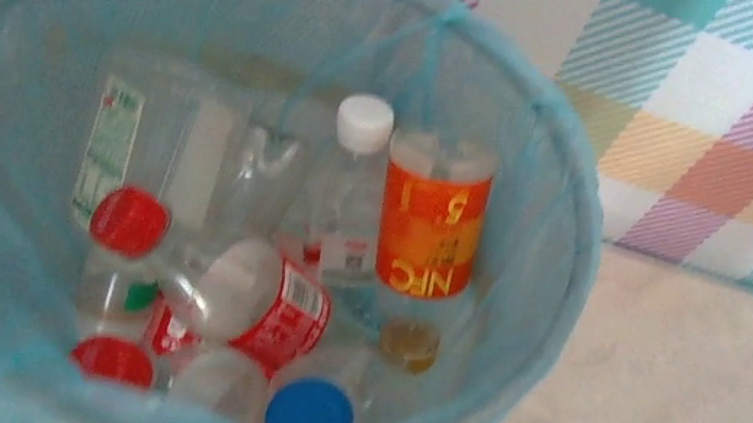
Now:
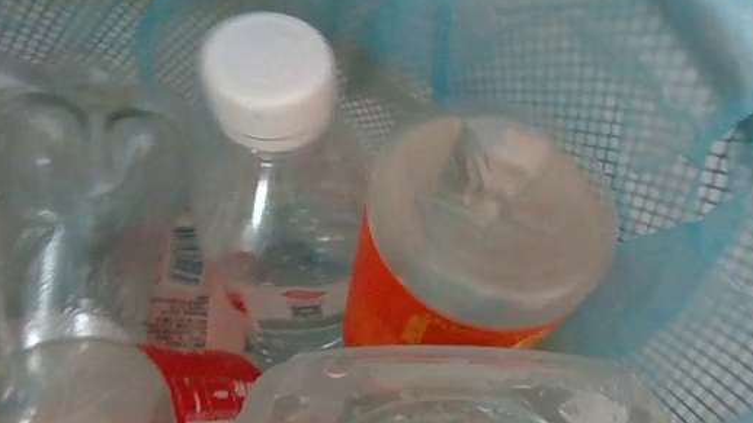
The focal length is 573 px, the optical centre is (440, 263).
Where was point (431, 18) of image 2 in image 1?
[421, 91]
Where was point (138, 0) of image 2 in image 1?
[290, 86]
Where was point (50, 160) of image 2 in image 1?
[243, 147]
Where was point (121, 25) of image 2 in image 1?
[279, 97]
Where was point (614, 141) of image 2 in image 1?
[495, 128]
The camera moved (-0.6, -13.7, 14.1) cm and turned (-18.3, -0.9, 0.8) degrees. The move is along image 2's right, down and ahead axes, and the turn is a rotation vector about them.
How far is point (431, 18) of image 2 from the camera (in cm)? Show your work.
Same point in image 1: (421, 91)
Lens distortion: small
With the camera's turn undone = (421, 91) rotated by (18.3, 0.9, -0.8) degrees = (423, -138)
Disparity in y = -138 - 18 = -156 px
Pixels from centre = -138 - 263 = -401 px
Depth = (focal length * move down - pixels from centre * move ahead) / disparity = (573 * (-13.7) - (-401) * 14.1) / (-156) = (-7850.1 - (-5654.1)) / (-156) = -2196 / (-156) = 14.1 cm
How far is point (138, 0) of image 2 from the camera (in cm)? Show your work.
Same point in image 1: (290, 86)
Lens distortion: small
With the camera's turn undone = (290, 86) rotated by (18.3, 0.9, -0.8) degrees = (271, -141)
Disparity in y = -141 - 0 = -141 px
Pixels from centre = -141 - 263 = -404 px
Depth = (focal length * move down - pixels from centre * move ahead) / disparity = (573 * (-13.7) - (-404) * 14.1) / (-141) = (-7850.1 - (-5696.4)) / (-141) = -2153.7 / (-141) = 15.3 cm
